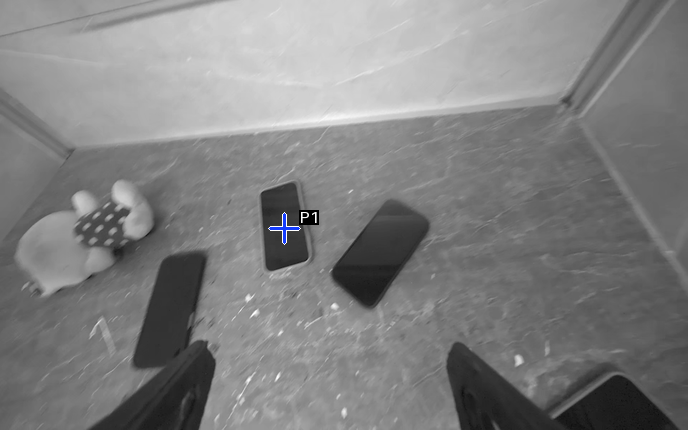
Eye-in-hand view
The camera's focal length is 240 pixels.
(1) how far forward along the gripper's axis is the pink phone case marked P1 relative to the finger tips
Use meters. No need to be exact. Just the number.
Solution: 0.27
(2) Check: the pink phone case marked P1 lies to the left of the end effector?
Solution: yes
